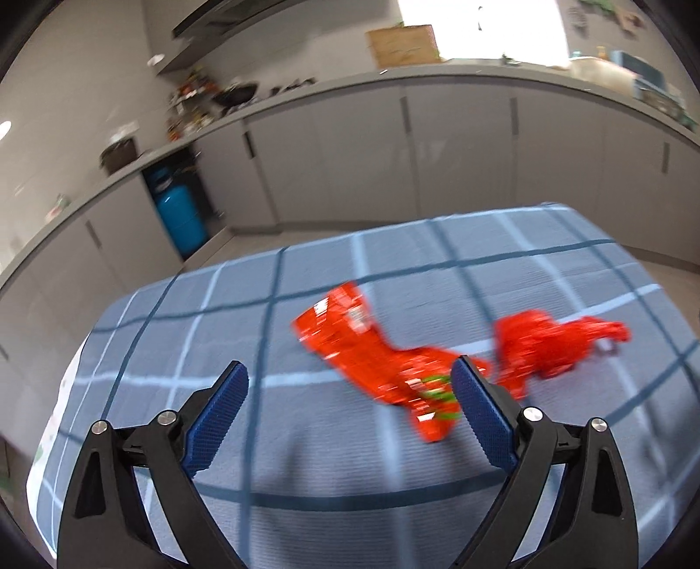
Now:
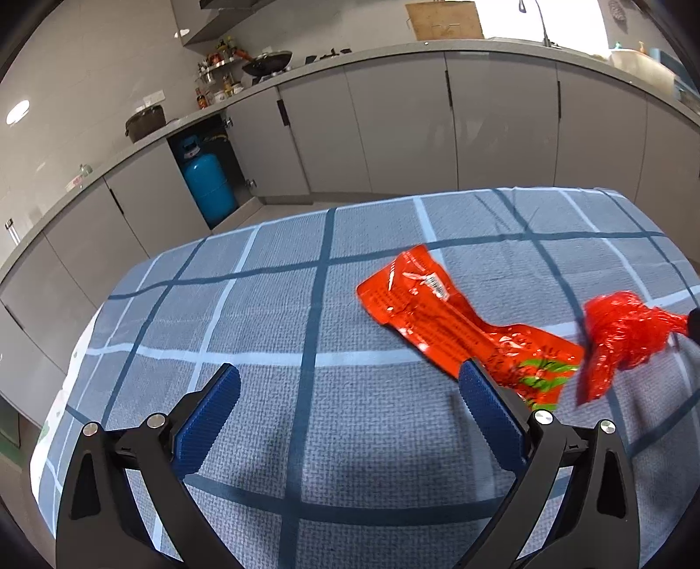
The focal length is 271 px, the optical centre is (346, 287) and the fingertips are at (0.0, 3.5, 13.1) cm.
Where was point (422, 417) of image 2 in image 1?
[346, 424]
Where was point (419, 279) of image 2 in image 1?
[343, 313]
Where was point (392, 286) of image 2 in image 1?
[321, 320]
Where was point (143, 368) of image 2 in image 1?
[127, 393]
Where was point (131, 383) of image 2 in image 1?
[117, 407]
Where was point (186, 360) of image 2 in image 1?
[163, 385]
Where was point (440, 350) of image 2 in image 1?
[359, 370]
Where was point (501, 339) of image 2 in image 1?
[408, 360]
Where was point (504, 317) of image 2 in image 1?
[419, 339]
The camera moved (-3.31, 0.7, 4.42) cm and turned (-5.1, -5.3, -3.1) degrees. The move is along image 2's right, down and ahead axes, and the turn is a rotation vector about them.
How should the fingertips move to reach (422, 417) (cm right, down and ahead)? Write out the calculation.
In image 1: (346, 424)
Lens distortion: too large to triangulate
Depth by eye ≈ 13.6 cm
Right of the camera ≈ 4.3 cm
Down from the camera ≈ 7.4 cm
From the fingertips = (right, down, depth) - fingertips = (4.3, 7.4, 13.6) - (0.0, 3.5, 13.1) = (4.3, 3.9, 0.5) cm
Between the fingers? no
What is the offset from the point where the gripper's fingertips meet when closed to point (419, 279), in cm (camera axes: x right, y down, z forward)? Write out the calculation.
In image 1: (343, 313)
Lens distortion: small
Without the rotation = (343, 313) rotated by (5.1, 5.3, 3.1) degrees = (367, 289)
Parallax in x = 367 - 419 = -52 px
Pixels from centre = 367 - 346 = 21 px
Depth = (focal length × move right - pixels from centre × move ahead) / parallax = (271 × (-3.31) - 21 × 4.42) / (-52) = (-897.01 - 92.82) / (-52) = -989.83 / (-52) = 19.0 cm
Right of the camera = (x - centre x) × depth / focal length = (419 - 346) × 19.0 / 271 = 5.1 cm
Down from the camera = (y - centre y) × depth / focal length = (279 - 287) × 19.0 / 271 = -0.6 cm
From the fingertips = (right, down, depth) - fingertips = (5.1, -0.6, 19.0) - (0.0, 3.5, 13.1) = (5.1, -4.1, 5.9) cm
Between the fingers? no
